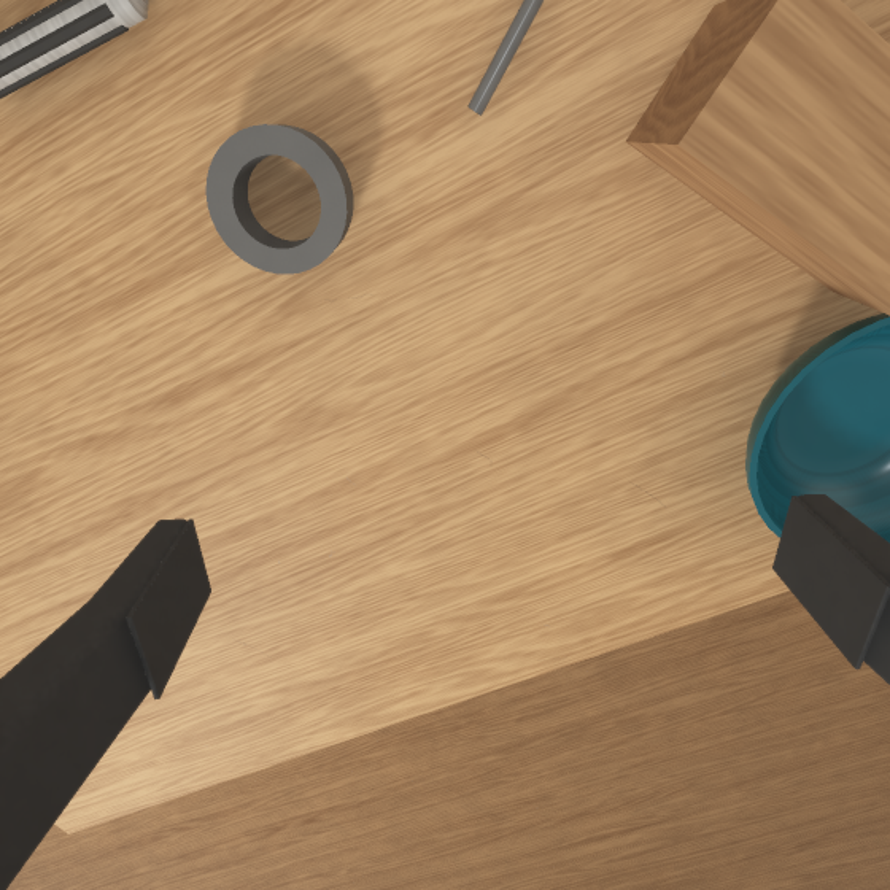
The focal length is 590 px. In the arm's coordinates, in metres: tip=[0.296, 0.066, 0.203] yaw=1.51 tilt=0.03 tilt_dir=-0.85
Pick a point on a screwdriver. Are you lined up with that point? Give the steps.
Screwdriver: pixel (61, 37)
Going straight down, the gripper lands at: (464, 311)
Error right in the picture ≈ -0.132 m
Error up in the picture ≈ 0.100 m
Picture right, in the arm's axes = (cos(yaw), sin(yaw)) = (cos(1.51), sin(1.51)) = (0.061, 0.998)
Picture up, in the arm's axes = (-sin(yaw), cos(yaw)) = (-0.998, 0.061)
Move = error right × picture right + error up × picture up = -0.132 × (0.061, 0.998) + 0.100 × (-0.998, 0.061) = (-0.108, -0.126) m
Target = tip + move = (0.296, 0.066) + (-0.108, -0.126) = (0.188, -0.060) m
Length of the move = √((-0.108)² + (-0.126)²) = 0.166 m
Lined up (within 0.02 m)? 0.166 ≥ 0.02, so no
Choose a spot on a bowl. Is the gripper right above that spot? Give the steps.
Bowl: pixel (827, 429)
Going straight down, the gripper lands at: (464, 311)
Error right in the picture ≈ 0.169 m
Error up in the picture ≈ -0.060 m
Picture right, in the arm's axes = (cos(yaw), sin(yaw)) = (cos(1.51), sin(1.51)) = (0.061, 0.998)
Picture up, in the arm's axes = (-sin(yaw), cos(yaw)) = (-0.998, 0.061)
Move = error right × picture right + error up × picture up = 0.169 × (0.061, 0.998) + (-0.060) × (-0.998, 0.061) = (0.070, 0.165) m
Target = tip + move = (0.296, 0.066) + (0.070, 0.165) = (0.366, 0.231) m
Length of the move = √(0.070² + 0.165²) = 0.179 m
Lined up (within 0.02 m)? 0.179 ≥ 0.02, so no
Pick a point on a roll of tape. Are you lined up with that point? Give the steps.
Roll of tape: pixel (240, 215)
Going straight down, the gripper lands at: (464, 311)
Error right in the picture ≈ -0.084 m
Error up in the picture ≈ 0.043 m
Picture right, in the arm's axes = (cos(yaw), sin(yaw)) = (cos(1.51), sin(1.51)) = (0.061, 0.998)
Picture up, in the arm's axes = (-sin(yaw), cos(yaw)) = (-0.998, 0.061)
Move = error right × picture right + error up × picture up = -0.084 × (0.061, 0.998) + 0.043 × (-0.998, 0.061) = (-0.048, -0.081) m
Target = tip + move = (0.296, 0.066) + (-0.048, -0.081) = (0.248, -0.015) m
Length of the move = √((-0.048)² + (-0.081)²) = 0.094 m
Lined up (within 0.02 m)? 0.094 ≥ 0.02, so no
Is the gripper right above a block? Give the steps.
Block: pixel (787, 135)
Going straight down, the gripper lands at: (464, 311)
Error right in the picture ≈ 0.093 m
Error up in the picture ≈ 0.065 m
Picture right, in the arm's axes = (cos(yaw), sin(yaw)) = (cos(1.51), sin(1.51)) = (0.061, 0.998)
Picture up, in the arm's axes = (-sin(yaw), cos(yaw)) = (-0.998, 0.061)
Move = error right × picture right + error up × picture up = 0.093 × (0.061, 0.998) + 0.065 × (-0.998, 0.061) = (-0.059, 0.097) m
Target = tip + move = (0.296, 0.066) + (-0.059, 0.097) = (0.237, 0.163) m
Length of the move = √((-0.059)² + 0.097²) = 0.114 m
Lined up (within 0.02 m)? 0.114 ≥ 0.02, so no
